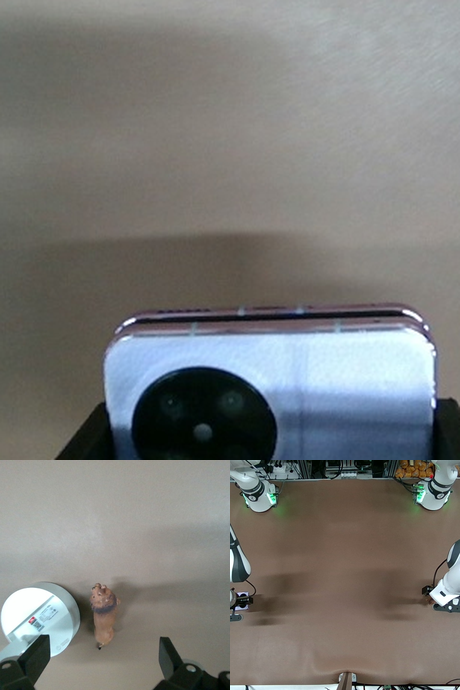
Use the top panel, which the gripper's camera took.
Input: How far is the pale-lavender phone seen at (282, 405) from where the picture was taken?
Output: Depth: 0.131 m.
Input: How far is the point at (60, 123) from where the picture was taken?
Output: Depth: 0.192 m.
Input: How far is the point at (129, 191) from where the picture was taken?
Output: Depth: 0.198 m.
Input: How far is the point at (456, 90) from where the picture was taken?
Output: Depth: 0.189 m.
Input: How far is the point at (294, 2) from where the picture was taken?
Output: Depth: 0.181 m.
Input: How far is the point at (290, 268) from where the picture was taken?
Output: Depth: 0.206 m.
